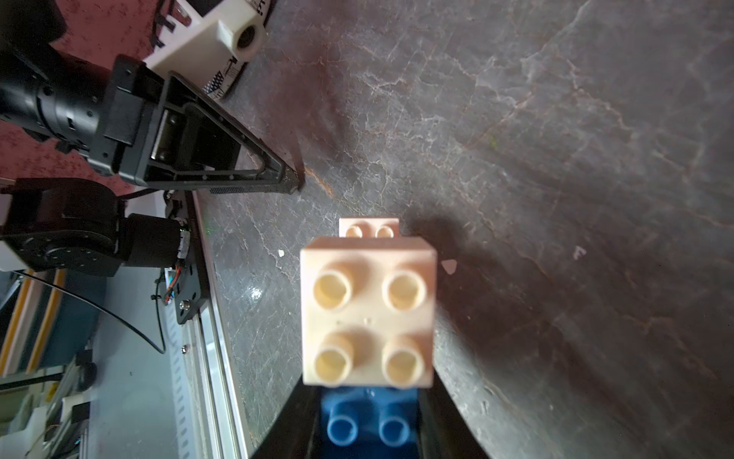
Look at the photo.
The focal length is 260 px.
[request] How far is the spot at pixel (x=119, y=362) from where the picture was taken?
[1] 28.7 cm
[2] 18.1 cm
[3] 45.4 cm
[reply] 3
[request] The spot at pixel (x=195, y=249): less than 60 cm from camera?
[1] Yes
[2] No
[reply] 1
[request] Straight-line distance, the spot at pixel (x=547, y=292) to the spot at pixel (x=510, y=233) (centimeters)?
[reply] 3.1 cm.
